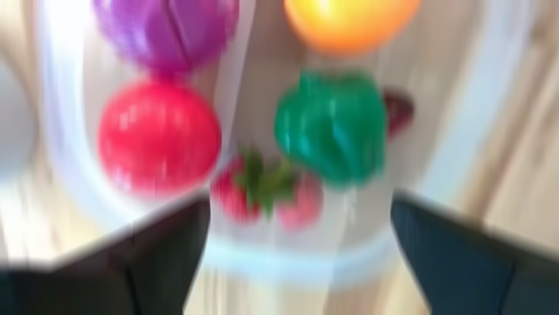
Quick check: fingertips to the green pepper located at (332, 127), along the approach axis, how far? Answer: It's 0.7 centimeters.
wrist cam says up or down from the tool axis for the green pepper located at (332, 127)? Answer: Up.
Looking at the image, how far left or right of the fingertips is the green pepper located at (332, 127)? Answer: Something like 0.9 centimeters to the right.
